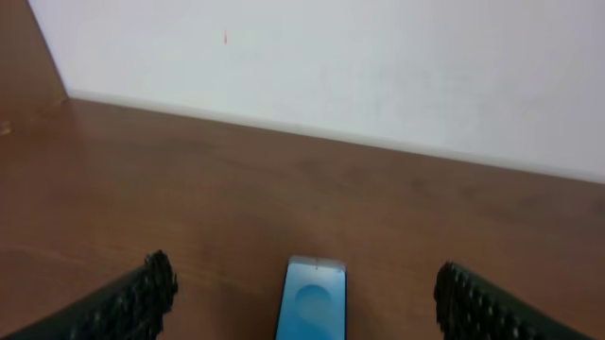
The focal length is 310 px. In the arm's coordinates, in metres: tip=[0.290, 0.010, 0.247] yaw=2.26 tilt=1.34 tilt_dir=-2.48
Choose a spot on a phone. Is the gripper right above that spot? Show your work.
Phone: at (312, 302)
Spot straight below the gripper: below the picture
Offset right in the picture ≈ 0.038 m
Offset up in the picture ≈ 0.120 m
Picture right, in the arm's axes = (cos(yaw), sin(yaw)) = (cos(2.26), sin(2.26)) = (-0.636, 0.772)
Picture up, in the arm's axes = (-sin(yaw), cos(yaw)) = (-0.772, -0.636)
Move = offset right · picture right + offset up · picture up = 0.038 · (-0.636, 0.772) + 0.120 · (-0.772, -0.636) = (-0.117, -0.047) m
New position = tip + move = (0.290, 0.010) + (-0.117, -0.047) = (0.173, -0.037) m
Length of the move = √((-0.117)² + (-0.047)²) = 0.126 m
Lined up (within 0.02 m)? 0.126 ≥ 0.02, so no
